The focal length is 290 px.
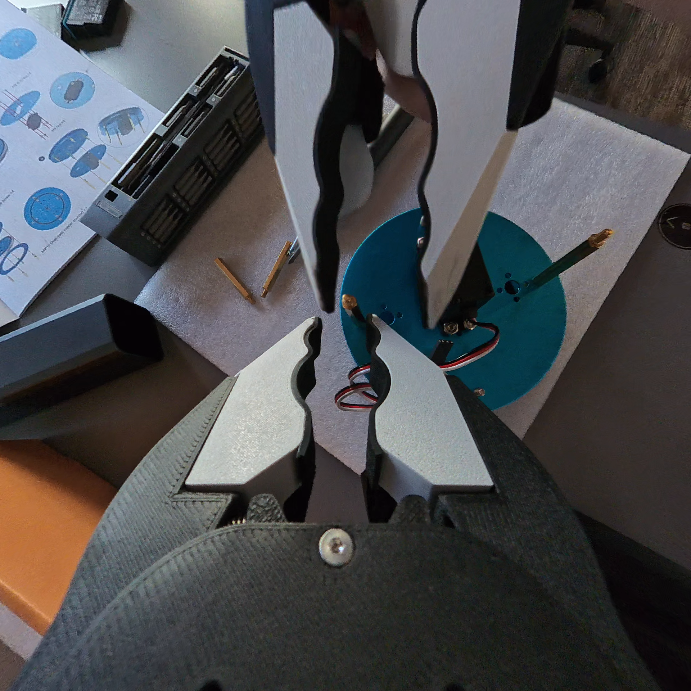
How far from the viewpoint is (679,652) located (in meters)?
0.141

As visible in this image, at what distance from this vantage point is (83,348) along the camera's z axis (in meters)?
0.175

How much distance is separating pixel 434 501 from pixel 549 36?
0.111 m

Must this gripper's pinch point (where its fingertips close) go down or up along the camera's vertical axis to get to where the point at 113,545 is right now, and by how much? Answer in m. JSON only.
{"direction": "down", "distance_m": 0.052}

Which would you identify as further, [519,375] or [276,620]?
[519,375]

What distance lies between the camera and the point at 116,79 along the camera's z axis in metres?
0.273

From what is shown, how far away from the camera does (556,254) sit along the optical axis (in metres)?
0.199

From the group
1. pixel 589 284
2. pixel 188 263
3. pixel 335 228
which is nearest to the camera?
pixel 335 228

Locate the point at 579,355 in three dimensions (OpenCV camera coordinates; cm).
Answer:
(15.3, 0.6, 18.9)

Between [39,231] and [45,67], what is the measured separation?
16.8 centimetres

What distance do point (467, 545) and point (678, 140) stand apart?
32.8 centimetres

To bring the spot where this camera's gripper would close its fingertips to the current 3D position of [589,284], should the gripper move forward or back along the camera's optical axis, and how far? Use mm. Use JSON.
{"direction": "forward", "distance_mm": 41}

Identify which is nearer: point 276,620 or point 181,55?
point 276,620

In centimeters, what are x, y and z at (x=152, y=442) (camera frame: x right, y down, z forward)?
(-13.6, 6.8, 20.4)

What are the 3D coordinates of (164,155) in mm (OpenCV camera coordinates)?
(-128, -134, 205)

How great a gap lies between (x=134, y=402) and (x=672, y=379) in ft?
1.180

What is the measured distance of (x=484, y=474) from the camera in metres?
0.065

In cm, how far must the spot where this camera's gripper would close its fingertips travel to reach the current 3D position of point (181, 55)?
32.2

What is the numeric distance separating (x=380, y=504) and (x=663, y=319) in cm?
21.9

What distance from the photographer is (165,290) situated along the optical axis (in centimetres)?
22.2

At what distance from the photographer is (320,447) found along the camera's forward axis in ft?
0.631

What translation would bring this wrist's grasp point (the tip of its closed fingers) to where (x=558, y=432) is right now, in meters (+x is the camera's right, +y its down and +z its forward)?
(0.134, 0.069, 0.029)

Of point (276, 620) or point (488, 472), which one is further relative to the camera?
point (488, 472)

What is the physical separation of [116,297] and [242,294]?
0.259ft

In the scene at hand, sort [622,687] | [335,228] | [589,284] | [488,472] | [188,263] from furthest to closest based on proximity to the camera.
[188,263]
[589,284]
[335,228]
[488,472]
[622,687]

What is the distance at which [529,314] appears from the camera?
155 mm

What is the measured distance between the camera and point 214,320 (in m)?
0.214
